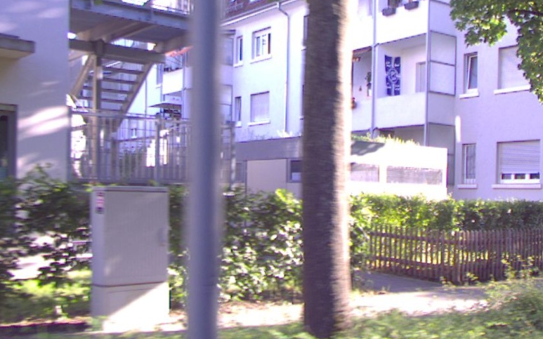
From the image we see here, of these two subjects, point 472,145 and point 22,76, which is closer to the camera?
point 22,76

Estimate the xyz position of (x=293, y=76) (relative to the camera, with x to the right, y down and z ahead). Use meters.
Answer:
(1.04, -4.14, 32.68)

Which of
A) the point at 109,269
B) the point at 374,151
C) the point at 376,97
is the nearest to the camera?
the point at 109,269

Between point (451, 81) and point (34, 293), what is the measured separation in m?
18.8

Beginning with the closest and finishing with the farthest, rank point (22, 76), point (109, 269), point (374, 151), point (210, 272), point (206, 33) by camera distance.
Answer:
point (206, 33) → point (109, 269) → point (210, 272) → point (22, 76) → point (374, 151)

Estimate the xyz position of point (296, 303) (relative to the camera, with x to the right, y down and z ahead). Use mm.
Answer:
(319, 1636, 8754)

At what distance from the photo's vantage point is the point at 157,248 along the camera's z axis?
24.4 feet

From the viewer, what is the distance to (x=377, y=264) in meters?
12.5

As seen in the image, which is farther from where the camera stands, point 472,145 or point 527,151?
point 472,145

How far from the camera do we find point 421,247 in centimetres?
1176

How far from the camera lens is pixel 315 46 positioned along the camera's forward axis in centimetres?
442

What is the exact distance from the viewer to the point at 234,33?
2636 millimetres

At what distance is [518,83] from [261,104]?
49.6ft

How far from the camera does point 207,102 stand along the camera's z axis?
2.57 meters

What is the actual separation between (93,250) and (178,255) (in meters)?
1.28

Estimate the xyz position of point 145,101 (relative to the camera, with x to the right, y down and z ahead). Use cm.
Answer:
(-810, -418, 4543)

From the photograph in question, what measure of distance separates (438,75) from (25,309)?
62.3 ft

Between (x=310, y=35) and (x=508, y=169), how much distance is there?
20.1m

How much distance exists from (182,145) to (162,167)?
983mm

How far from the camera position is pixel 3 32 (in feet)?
34.4

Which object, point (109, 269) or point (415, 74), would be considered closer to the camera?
point (109, 269)

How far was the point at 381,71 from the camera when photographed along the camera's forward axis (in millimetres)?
26169

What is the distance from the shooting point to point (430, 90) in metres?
24.0
